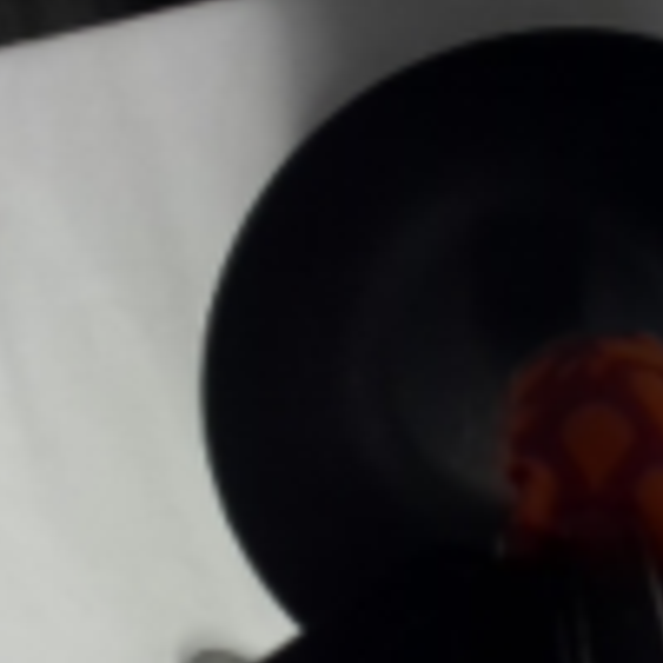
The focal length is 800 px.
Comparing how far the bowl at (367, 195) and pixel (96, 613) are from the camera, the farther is pixel (96, 613).
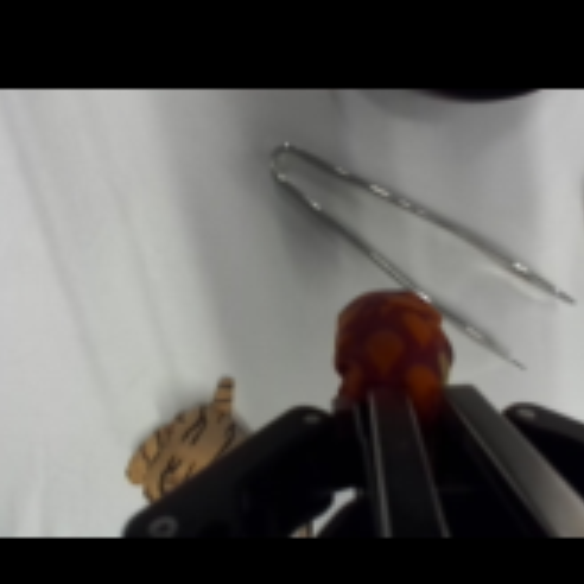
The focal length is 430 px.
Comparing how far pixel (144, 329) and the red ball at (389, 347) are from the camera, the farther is pixel (144, 329).
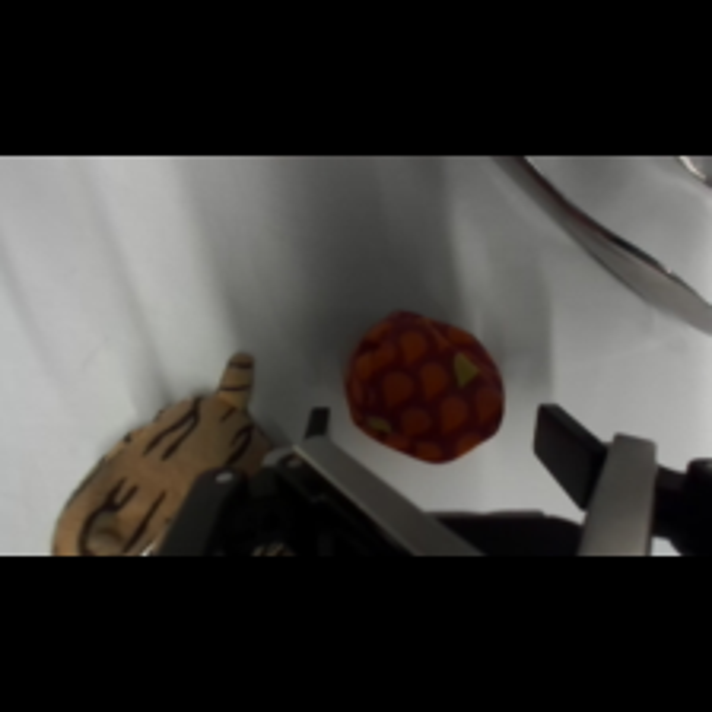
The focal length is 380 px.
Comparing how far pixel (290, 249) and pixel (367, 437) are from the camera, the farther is pixel (367, 437).
